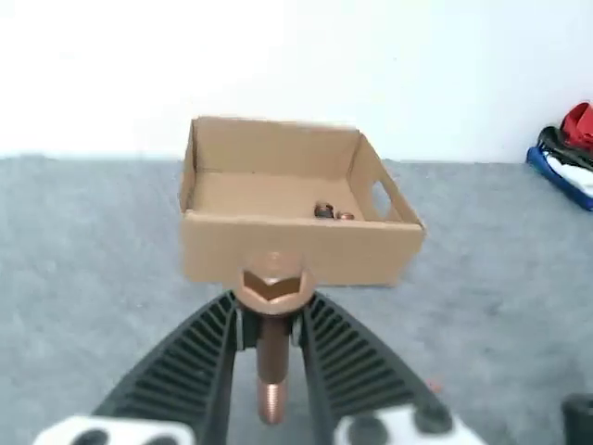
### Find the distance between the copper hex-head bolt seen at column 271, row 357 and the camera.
127 millimeters.

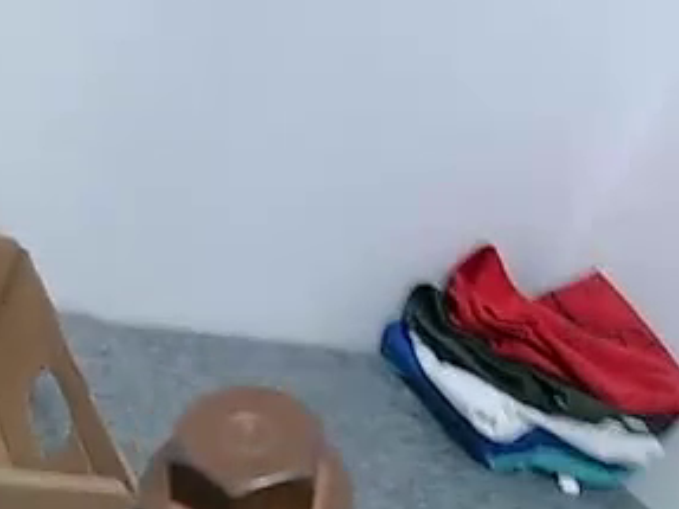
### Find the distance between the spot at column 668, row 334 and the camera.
756 millimeters.

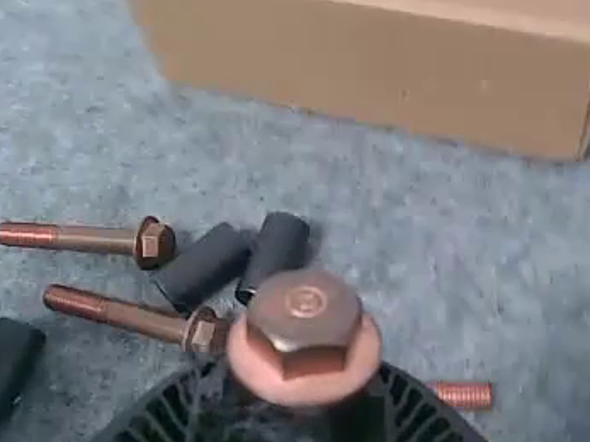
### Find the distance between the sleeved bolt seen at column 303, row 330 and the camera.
111 millimeters.

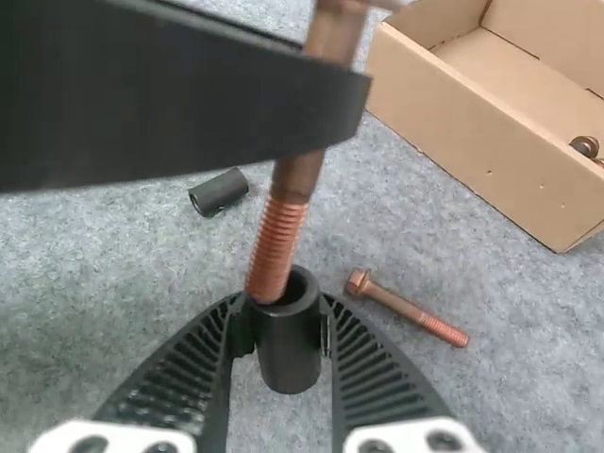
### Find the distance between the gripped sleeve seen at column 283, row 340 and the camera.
119 millimeters.

